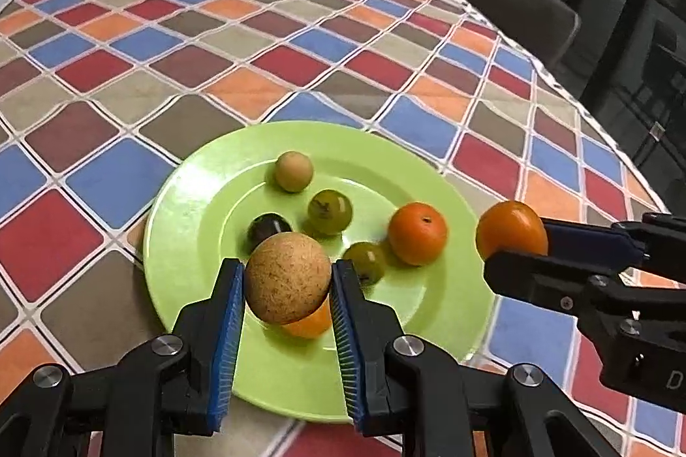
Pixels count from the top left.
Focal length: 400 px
If the smaller orange at 416,233 were put where the tan speckled round fruit at 289,268 is and the tan speckled round fruit at 289,268 where the smaller orange at 416,233 is, would the tan speckled round fruit at 289,268 be moving toward the camera?
a) yes
b) no
Answer: b
If the tan speckled round fruit at 289,268 were moved to the other side of the smaller orange at 416,233, which way would it travel in the picture, right or left?
a) right
b) left
Answer: a
Putting the smaller orange at 416,233 into the spot the tan speckled round fruit at 289,268 currently occupies means moving it which way in the image, right or left?
a) right
b) left
Answer: b
Which of the smaller orange at 416,233 or the tan speckled round fruit at 289,268 could the wrist camera touch with a shorter straight move?
a) the smaller orange
b) the tan speckled round fruit
Answer: b
To move the green plate at 205,207 toward the middle of the image, do I slide it left or right?
a) right
b) left
Answer: a
